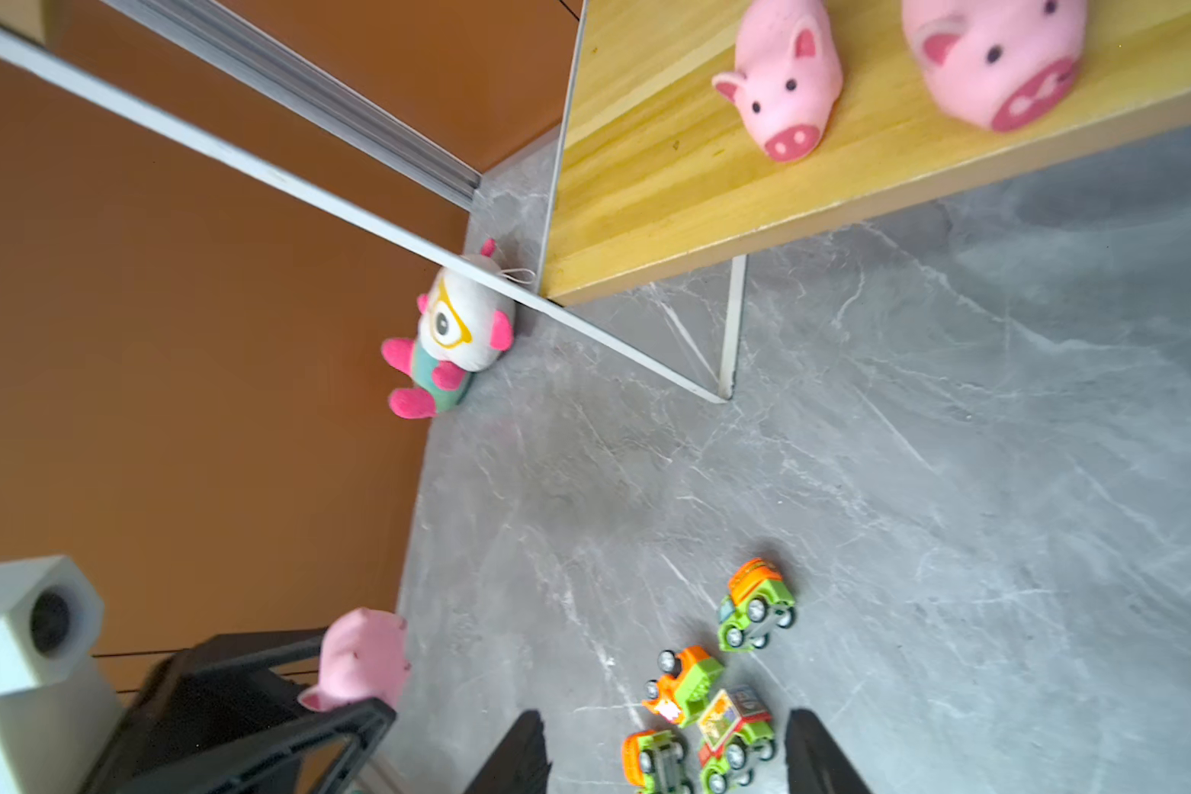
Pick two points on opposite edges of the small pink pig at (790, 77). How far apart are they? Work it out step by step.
True span ≈ 3.4 cm
Opposite edges: (736, 50), (835, 99)
Span in the image = √((835 - 736)² + (99 - 50)²) = 110 px
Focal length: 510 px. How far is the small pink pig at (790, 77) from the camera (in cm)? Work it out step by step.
Distance = focal length · true span / span in the image = 510 · 3.4 / 110 = 15.8 cm
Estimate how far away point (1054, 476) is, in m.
0.240
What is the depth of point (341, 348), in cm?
65.8
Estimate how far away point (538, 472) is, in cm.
50.8
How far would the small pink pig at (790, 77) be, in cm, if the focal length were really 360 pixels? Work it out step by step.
Distance = focal length · true span / span in the image = 360 · 3.4 / 110 = 11.1 cm
